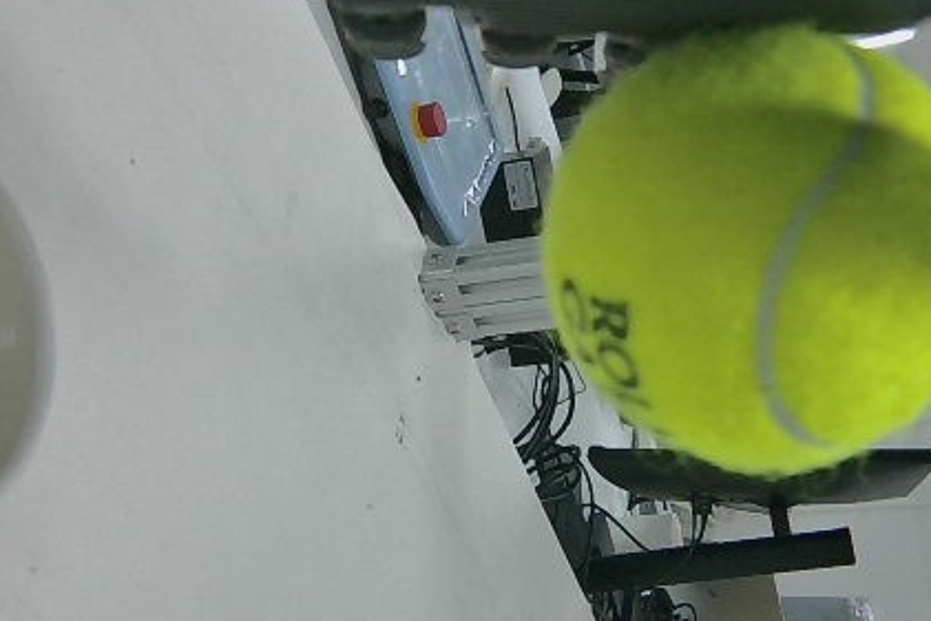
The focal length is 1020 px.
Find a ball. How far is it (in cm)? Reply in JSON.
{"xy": [772, 248], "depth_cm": 13.9}
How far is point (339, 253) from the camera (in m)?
0.556
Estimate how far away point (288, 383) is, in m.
0.483
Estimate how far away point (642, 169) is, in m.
0.141
